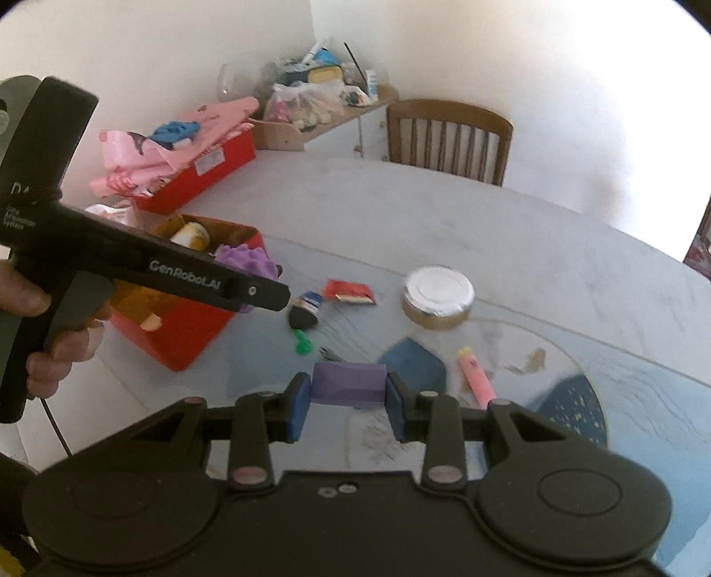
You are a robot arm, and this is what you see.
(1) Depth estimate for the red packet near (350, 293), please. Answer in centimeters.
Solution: 35.6 cm
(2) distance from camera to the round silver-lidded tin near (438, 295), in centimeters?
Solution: 33.3 cm
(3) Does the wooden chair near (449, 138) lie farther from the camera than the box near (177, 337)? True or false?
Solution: True
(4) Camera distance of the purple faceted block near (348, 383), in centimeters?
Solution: 14.5 cm
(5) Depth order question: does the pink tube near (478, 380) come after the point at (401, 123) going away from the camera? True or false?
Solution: False
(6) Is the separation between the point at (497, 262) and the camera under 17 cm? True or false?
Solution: False
